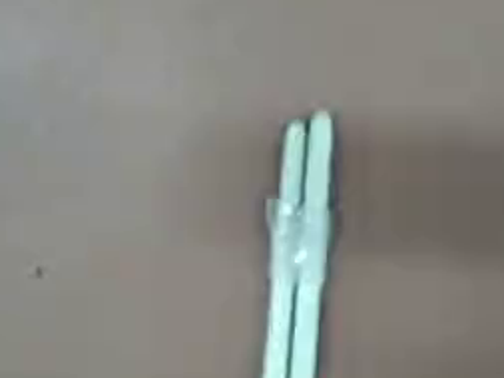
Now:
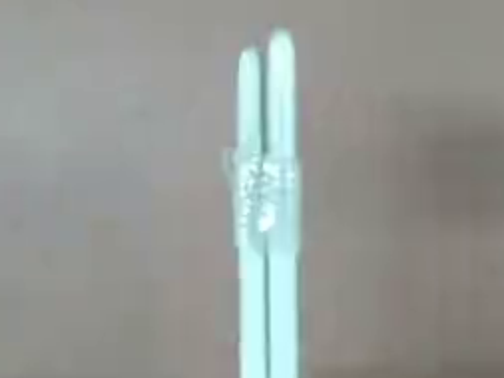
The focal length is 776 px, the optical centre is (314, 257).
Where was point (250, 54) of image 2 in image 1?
moved
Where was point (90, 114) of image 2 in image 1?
out of view
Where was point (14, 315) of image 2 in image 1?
[110, 169]
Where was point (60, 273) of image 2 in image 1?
[181, 117]
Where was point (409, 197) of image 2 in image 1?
out of view
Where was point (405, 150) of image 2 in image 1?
out of view
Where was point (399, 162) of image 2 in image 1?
out of view
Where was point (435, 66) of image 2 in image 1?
out of view
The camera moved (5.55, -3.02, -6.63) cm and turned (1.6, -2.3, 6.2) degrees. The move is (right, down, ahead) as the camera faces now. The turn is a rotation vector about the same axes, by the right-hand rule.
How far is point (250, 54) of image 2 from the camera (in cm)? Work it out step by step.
Match in image 1: it moved, so can't triangulate
Depth ≈ 15.1 cm
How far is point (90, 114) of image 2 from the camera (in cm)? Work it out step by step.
Match in image 1: out of view, so can't triangulate
Depth ≈ 24.6 cm
